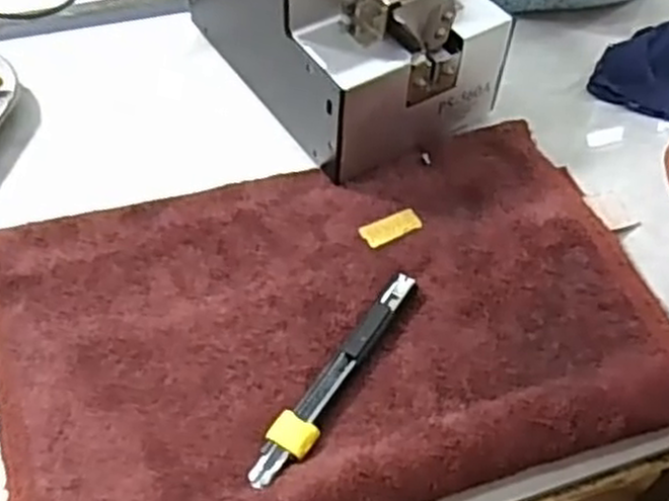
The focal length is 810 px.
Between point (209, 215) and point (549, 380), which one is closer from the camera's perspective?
point (549, 380)

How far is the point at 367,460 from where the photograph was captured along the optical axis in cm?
37.0

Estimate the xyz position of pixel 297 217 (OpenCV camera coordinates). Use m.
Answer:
(-0.021, -0.019, 0.463)

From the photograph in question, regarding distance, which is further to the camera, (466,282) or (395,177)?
(395,177)

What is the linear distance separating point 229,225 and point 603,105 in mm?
271

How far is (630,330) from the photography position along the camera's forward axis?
16.73 inches

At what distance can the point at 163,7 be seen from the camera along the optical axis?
60.8 cm

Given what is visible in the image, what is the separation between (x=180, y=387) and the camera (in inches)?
15.74

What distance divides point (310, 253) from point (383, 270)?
0.042 m

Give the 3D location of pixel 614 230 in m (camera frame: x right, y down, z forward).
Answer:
(0.166, -0.012, 0.470)

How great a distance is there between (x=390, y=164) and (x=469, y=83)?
0.227 feet

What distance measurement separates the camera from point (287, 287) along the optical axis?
0.438 metres

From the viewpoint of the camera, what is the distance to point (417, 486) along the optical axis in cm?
36.6

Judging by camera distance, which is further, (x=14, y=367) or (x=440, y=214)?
(x=440, y=214)

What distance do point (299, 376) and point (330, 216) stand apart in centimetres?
10.3

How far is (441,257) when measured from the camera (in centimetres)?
45.0

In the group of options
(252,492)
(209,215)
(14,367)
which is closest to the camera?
(252,492)

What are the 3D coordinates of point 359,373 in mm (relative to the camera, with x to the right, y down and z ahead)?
(13, 62, 406)

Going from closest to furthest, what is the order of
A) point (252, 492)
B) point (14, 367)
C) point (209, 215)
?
1. point (252, 492)
2. point (14, 367)
3. point (209, 215)

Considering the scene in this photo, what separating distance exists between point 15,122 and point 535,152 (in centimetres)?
32.4

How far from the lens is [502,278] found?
0.443m

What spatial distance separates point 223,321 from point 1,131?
0.195 m

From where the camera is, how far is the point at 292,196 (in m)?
0.472
